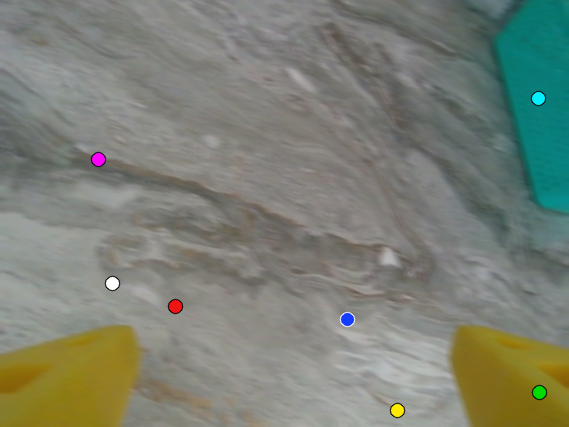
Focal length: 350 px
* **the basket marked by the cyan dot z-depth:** 45.4 cm
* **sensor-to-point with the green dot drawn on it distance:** 6.2 cm
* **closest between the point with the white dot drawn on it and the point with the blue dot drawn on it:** The point with the white dot drawn on it
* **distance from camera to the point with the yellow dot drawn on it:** 26.4 cm
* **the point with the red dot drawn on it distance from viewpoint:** 21.1 cm
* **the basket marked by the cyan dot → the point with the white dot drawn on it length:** 53.5 cm
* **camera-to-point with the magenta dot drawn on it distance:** 21.4 cm
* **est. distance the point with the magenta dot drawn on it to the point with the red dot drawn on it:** 10.2 cm
